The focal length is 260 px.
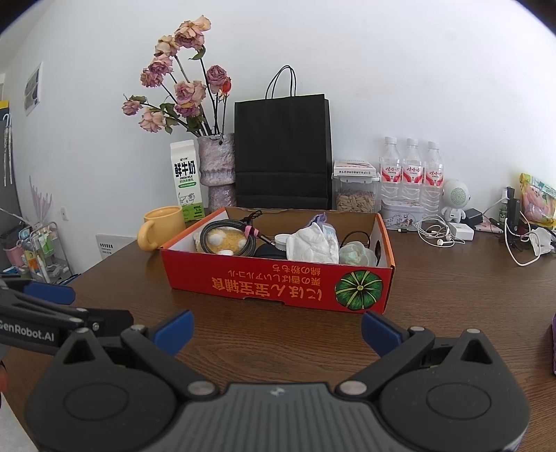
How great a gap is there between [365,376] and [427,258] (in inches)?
18.35

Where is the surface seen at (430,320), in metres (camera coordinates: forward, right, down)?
(0.286, 0.197, 0.090)

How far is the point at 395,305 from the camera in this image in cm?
32.5

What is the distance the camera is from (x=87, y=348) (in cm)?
6.4

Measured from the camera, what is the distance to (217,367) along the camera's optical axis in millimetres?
247

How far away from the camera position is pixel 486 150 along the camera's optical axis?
1.722 ft

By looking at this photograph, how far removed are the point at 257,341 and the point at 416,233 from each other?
471mm

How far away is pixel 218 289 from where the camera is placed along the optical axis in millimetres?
360

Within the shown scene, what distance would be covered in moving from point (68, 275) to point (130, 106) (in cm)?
149.0

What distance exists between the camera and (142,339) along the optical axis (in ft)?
0.249

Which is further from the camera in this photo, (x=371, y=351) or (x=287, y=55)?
(x=287, y=55)

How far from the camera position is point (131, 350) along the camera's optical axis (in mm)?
70

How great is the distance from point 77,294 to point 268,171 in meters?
0.535

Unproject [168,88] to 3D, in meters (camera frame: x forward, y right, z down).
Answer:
(0.727, -0.395, -0.581)

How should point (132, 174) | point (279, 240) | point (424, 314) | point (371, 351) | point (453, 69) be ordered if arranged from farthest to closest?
point (132, 174) → point (453, 69) → point (279, 240) → point (424, 314) → point (371, 351)

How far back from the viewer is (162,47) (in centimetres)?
46.0

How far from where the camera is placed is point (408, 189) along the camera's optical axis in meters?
0.612

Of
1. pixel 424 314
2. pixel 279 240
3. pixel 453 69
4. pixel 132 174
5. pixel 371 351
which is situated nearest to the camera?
pixel 371 351

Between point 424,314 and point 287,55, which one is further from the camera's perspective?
point 287,55

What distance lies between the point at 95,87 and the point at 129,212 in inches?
26.45

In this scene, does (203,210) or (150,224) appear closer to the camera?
(150,224)

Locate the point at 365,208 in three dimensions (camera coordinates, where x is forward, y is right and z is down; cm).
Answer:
(60.4, 21.3, -10.6)

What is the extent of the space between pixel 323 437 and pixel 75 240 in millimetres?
1799
